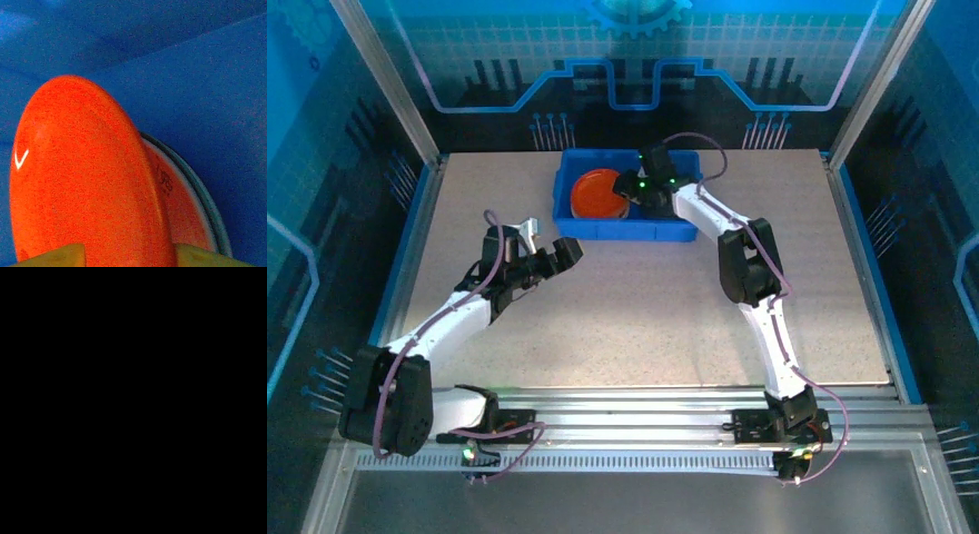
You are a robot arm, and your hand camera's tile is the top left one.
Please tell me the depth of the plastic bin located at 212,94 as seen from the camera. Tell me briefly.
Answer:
Approximately 15.0cm.
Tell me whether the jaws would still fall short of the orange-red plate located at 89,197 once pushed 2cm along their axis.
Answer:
Yes
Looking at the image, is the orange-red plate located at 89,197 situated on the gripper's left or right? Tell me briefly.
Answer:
Left, I think.
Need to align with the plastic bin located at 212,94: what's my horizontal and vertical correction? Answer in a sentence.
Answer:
Translate 4.8cm to the right and 3.8cm up.
